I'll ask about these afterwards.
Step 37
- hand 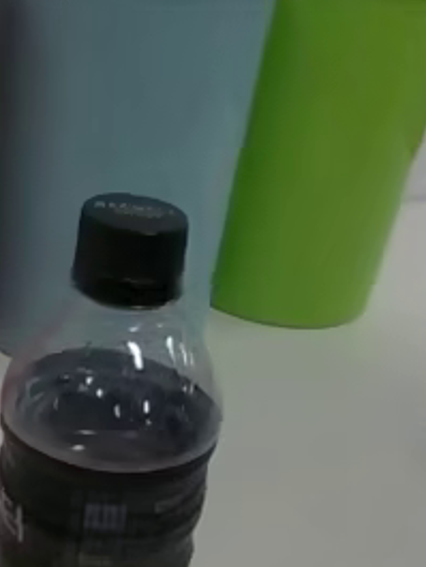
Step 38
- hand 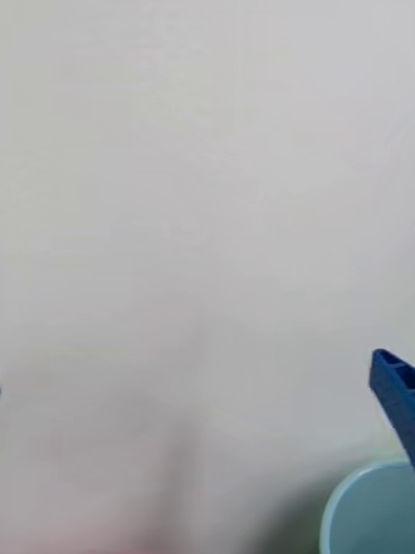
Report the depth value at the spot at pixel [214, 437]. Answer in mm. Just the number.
253
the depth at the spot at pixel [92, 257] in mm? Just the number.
183
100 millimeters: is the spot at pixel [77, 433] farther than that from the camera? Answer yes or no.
Yes
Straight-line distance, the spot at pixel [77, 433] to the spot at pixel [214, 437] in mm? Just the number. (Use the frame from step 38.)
71
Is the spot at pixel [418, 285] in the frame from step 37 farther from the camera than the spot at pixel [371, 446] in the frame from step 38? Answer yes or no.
Yes
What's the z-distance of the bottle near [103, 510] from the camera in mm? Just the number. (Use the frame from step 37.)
234
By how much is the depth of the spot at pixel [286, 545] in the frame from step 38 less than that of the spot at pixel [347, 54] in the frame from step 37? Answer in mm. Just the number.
224
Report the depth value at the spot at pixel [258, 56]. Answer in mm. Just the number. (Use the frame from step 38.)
185
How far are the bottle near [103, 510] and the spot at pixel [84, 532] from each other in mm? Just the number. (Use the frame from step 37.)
10
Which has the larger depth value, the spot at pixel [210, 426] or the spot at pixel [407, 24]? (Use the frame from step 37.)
spot at pixel [407, 24]
